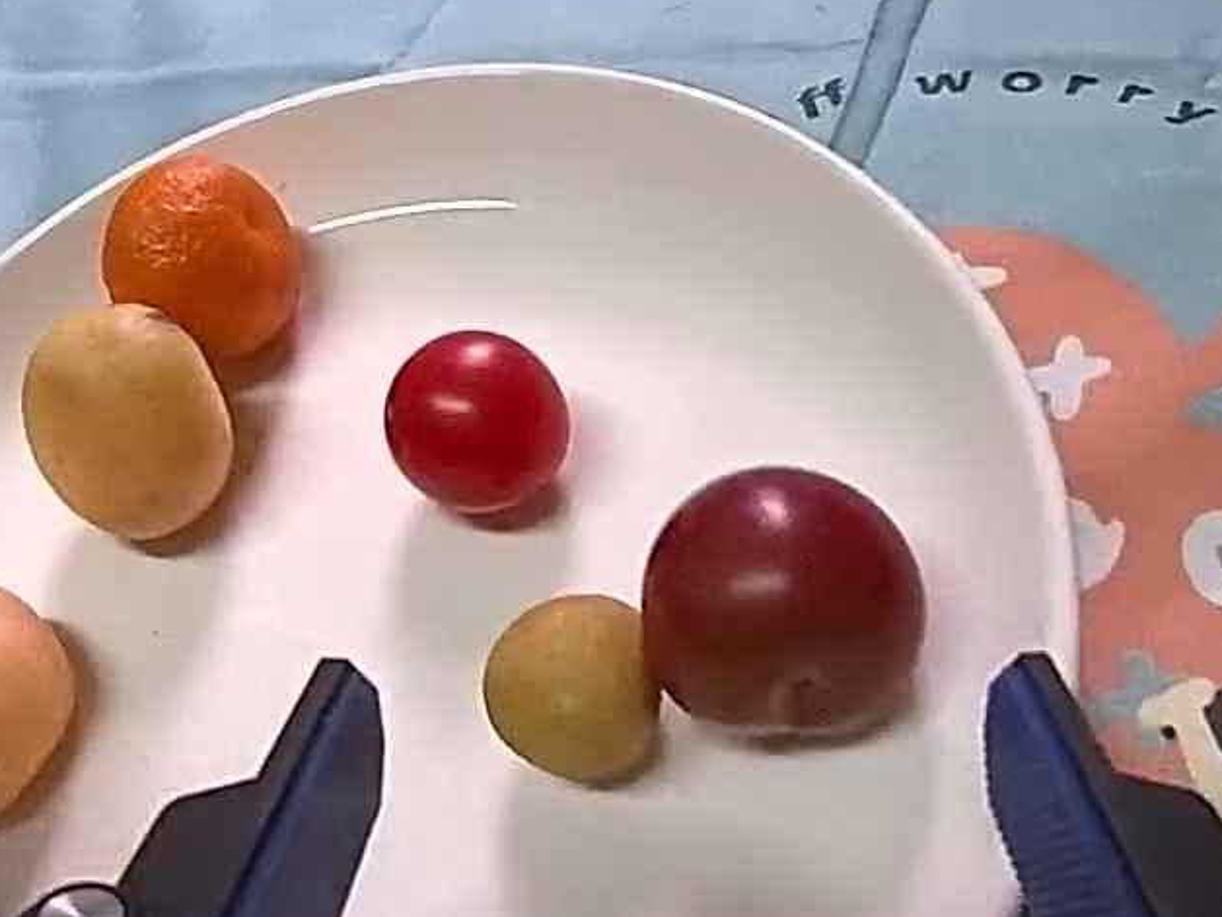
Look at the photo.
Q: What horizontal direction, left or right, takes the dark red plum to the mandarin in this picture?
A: Left
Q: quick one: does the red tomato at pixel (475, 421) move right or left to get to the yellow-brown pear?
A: Left
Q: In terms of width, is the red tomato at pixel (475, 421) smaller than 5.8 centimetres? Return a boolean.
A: True
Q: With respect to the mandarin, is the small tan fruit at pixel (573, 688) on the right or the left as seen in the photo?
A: Right
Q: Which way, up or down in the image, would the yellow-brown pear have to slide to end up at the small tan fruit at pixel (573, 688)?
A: Down
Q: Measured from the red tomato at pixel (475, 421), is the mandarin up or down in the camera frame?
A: Up
